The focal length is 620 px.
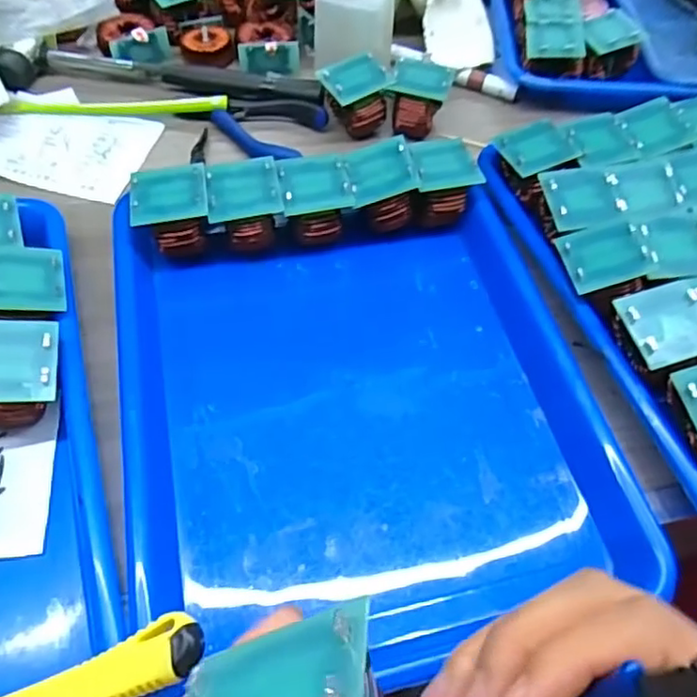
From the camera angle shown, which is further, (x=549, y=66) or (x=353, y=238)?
(x=549, y=66)

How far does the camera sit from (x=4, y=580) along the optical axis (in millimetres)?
303

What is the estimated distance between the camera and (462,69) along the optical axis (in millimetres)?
546

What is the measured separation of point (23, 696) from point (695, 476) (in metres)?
0.322

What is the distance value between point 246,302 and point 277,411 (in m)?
0.083

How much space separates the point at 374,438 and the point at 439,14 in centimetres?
42.7

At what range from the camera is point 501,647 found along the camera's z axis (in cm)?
15.4

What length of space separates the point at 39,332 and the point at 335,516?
0.599ft

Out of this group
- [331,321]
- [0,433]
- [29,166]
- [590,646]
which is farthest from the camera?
[29,166]

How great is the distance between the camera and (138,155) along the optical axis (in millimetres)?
491

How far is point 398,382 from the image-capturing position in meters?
0.374

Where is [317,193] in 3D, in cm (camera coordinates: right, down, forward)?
(-2.0, -10.0, 40.1)

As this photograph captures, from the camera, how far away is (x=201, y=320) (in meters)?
0.391

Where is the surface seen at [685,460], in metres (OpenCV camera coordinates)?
(0.173, 0.058, 0.320)

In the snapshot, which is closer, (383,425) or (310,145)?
(383,425)

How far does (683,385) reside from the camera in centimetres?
32.4

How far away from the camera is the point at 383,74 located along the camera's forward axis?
0.478 meters

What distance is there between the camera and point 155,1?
0.541 meters

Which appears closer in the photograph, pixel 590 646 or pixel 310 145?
pixel 590 646

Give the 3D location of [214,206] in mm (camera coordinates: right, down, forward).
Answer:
(-84, -89, 389)

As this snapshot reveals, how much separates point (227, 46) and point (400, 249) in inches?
10.57

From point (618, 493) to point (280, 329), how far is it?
8.48 inches

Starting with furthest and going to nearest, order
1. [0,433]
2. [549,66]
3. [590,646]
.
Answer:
[549,66], [0,433], [590,646]
